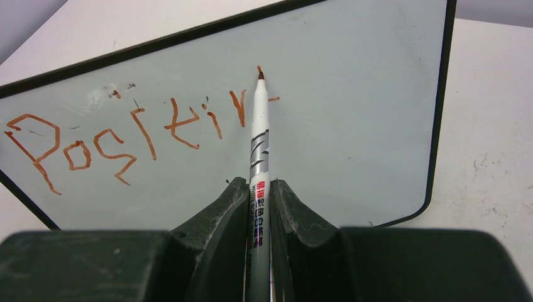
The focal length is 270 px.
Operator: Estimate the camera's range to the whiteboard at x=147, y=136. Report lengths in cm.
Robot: It's roughly 17.1 cm from the lens.
